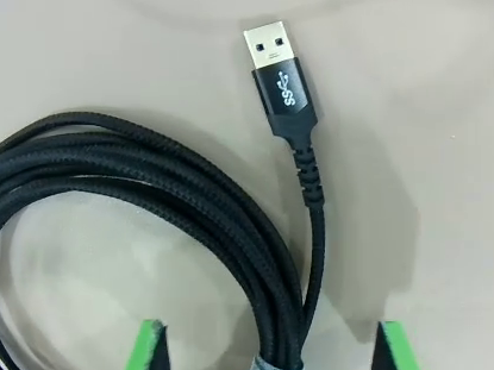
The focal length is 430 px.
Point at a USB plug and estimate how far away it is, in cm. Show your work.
Pixel: (273, 55)
Edge pixels: (261, 26), (323, 204)
Apparent size = sqrt((323 - 261)^2 + (204 - 26)^2) = 188 px
Real size ≈ 5.7 cm
Depth = focal length * real size / apparent size = 430 * 5.7 / 188 = 13.0 cm
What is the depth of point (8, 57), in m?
0.127
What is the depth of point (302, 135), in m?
0.123
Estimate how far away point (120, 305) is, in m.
0.158
